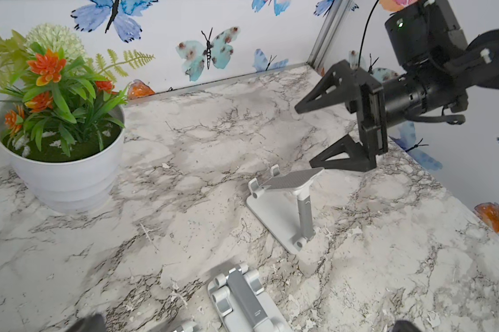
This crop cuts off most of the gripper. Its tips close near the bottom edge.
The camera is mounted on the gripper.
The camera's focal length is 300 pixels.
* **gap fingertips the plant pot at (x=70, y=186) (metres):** 0.299
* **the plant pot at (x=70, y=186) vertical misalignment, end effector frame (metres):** down by 0.081
